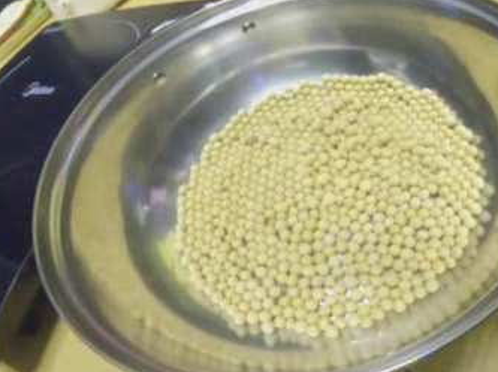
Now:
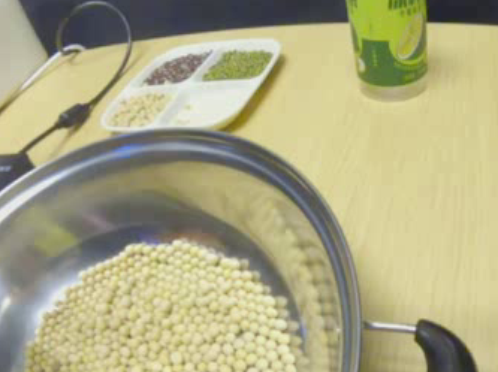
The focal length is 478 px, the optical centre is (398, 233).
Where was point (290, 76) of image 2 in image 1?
out of view
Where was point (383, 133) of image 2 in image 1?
out of view
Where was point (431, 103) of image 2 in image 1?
out of view
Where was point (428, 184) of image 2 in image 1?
out of view
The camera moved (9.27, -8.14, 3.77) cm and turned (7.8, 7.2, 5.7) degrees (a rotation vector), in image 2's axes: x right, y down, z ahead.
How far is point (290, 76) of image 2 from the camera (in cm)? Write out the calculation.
In image 1: out of view, so can't triangulate
Estimated depth ≈ 43.4 cm
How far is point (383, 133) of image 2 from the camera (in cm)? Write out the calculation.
In image 1: out of view, so can't triangulate
Estimated depth ≈ 36.7 cm
